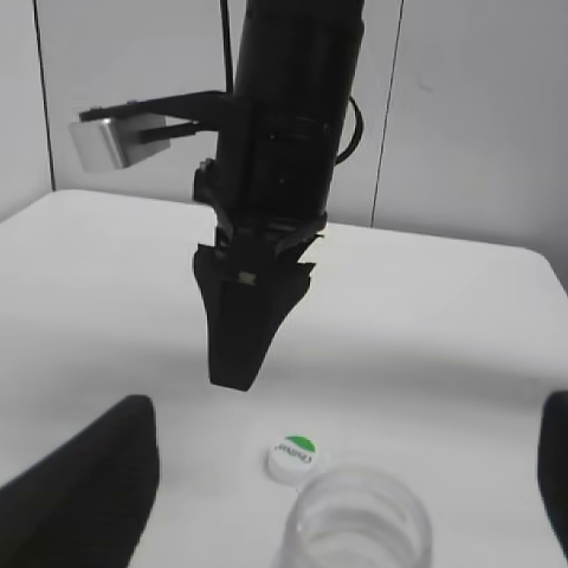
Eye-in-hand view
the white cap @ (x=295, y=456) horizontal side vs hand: Left
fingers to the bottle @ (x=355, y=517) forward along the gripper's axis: 15.7 centimeters
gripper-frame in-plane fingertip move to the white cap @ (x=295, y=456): 3.0 centimeters left, then 16.7 centimeters down
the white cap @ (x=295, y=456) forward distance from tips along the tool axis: 19.9 centimeters
